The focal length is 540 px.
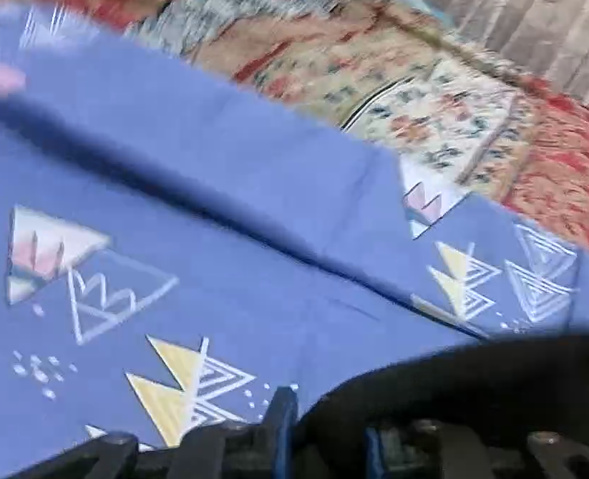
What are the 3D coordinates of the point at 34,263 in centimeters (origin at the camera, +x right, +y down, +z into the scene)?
(-17.1, 1.3, 32.2)

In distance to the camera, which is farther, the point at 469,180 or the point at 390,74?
the point at 390,74

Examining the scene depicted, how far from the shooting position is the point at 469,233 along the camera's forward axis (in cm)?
48.7

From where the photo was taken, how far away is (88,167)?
0.43 m

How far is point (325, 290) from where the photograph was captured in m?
0.41

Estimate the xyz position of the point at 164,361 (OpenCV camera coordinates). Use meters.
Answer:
(-0.075, 0.069, 0.293)

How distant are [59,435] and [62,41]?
42.6cm

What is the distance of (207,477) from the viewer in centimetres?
8.1

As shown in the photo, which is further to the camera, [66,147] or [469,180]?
[469,180]

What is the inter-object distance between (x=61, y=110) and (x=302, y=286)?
262 millimetres

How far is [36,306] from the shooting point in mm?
293

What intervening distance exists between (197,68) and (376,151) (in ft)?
0.65

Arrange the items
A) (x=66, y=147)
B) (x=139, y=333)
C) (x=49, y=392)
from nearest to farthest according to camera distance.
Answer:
(x=49, y=392)
(x=139, y=333)
(x=66, y=147)

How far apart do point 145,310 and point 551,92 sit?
802 millimetres

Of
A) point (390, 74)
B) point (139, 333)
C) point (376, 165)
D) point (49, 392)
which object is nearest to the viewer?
point (49, 392)

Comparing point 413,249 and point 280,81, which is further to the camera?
point 280,81

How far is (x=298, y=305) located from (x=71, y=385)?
0.18 m

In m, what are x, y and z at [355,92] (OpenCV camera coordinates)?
(0.062, -0.153, 0.539)

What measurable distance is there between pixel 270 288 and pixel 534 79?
74.3cm

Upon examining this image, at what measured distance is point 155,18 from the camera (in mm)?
566

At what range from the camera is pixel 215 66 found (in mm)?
531

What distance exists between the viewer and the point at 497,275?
1.553 ft

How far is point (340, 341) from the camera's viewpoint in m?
0.37
